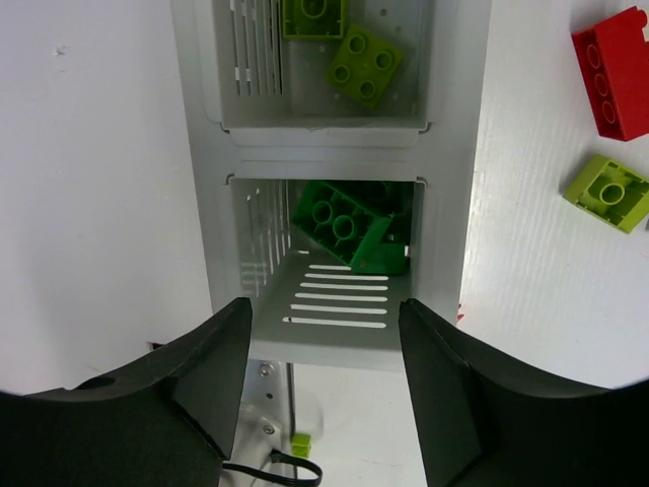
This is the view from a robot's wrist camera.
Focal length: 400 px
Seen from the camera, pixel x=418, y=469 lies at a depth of 0.364 m.
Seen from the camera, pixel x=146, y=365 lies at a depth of 0.085 m.
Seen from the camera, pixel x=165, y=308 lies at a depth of 0.339 m.
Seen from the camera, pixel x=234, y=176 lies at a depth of 0.154 m.
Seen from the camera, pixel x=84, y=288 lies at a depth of 0.345 m.
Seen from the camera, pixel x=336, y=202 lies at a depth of 0.221 m.
